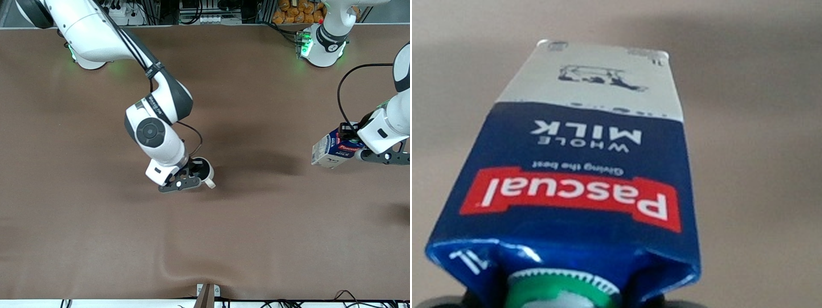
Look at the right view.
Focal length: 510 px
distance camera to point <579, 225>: 12.1 cm.
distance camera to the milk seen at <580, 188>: 13.5 cm.
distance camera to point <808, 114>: 48.6 cm.
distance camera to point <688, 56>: 45.4 cm.
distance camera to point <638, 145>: 15.7 cm.
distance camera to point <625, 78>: 20.3 cm.
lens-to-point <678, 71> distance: 46.0 cm.
